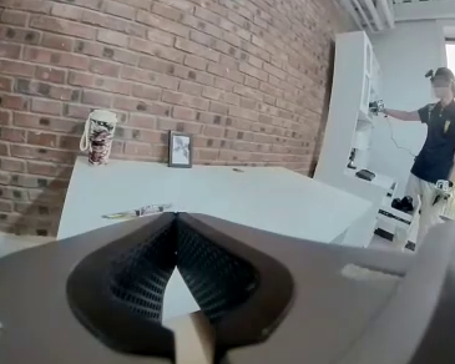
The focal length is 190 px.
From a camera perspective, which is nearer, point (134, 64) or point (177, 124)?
point (134, 64)

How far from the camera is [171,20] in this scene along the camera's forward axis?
0.520 metres

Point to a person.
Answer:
(440,140)

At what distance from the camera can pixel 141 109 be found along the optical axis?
1.985ft

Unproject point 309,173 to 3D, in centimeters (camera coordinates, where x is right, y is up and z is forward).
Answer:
(71.6, 4.7, 169.8)

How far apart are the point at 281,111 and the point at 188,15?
78.2cm

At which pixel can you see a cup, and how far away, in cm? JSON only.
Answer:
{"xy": [99, 138], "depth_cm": 46.3}

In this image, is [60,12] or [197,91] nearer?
[60,12]

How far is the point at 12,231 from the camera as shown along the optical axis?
46.6 centimetres

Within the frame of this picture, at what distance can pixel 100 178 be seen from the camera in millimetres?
453

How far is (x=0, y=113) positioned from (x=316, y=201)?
3.882 ft

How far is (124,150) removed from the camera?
629 mm

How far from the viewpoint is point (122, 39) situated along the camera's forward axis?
0.447m

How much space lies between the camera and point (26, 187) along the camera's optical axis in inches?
17.65

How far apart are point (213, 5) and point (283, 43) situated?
0.536 meters

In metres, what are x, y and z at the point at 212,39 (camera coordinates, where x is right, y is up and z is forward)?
(-0.032, 0.603, 0.663)

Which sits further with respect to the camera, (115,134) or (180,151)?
(180,151)

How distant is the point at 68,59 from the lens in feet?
1.207

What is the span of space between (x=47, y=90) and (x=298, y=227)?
860 millimetres
